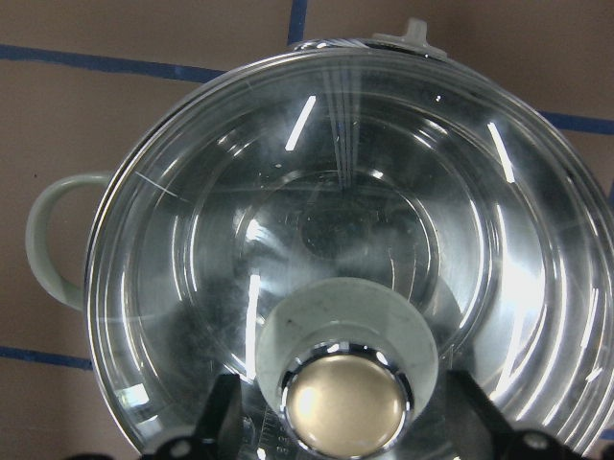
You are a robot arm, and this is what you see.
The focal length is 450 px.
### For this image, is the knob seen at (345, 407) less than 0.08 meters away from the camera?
no

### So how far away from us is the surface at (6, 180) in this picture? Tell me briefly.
Depth: 0.332 meters.

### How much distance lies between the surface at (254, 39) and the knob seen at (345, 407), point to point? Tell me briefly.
Around 0.251 meters, point to point.

